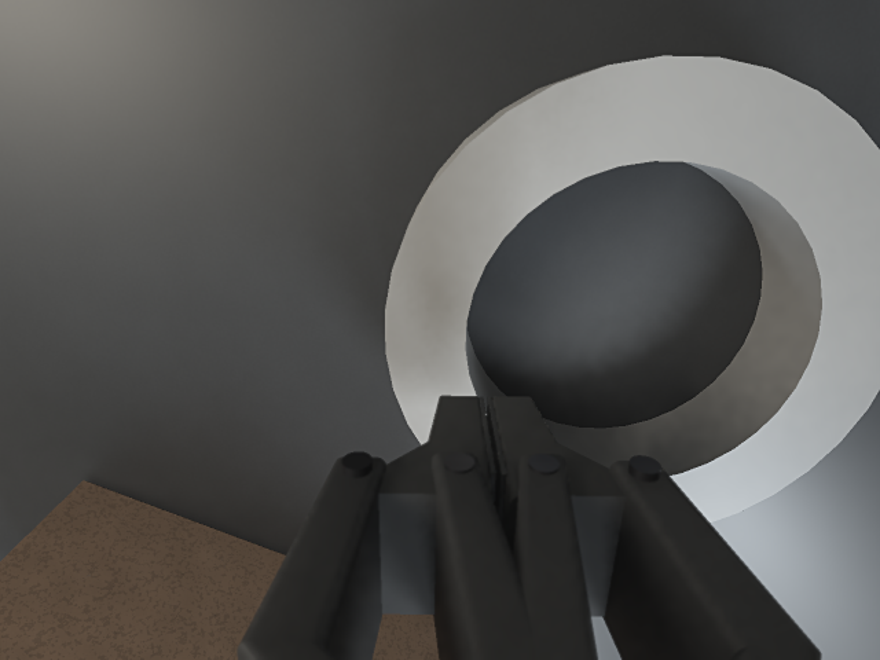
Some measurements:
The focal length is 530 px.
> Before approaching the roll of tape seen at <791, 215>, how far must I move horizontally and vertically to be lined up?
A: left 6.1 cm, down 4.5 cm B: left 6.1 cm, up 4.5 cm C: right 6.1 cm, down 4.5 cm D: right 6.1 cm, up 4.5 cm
D
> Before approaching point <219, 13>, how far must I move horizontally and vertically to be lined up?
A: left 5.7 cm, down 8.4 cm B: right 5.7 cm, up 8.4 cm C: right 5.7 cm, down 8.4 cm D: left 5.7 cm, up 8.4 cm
D
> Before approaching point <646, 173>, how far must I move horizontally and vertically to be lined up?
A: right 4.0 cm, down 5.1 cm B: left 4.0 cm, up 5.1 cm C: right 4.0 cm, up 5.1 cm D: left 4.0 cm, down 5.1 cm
C
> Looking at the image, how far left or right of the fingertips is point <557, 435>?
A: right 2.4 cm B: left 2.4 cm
A
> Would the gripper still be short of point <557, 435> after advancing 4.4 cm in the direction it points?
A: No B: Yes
A
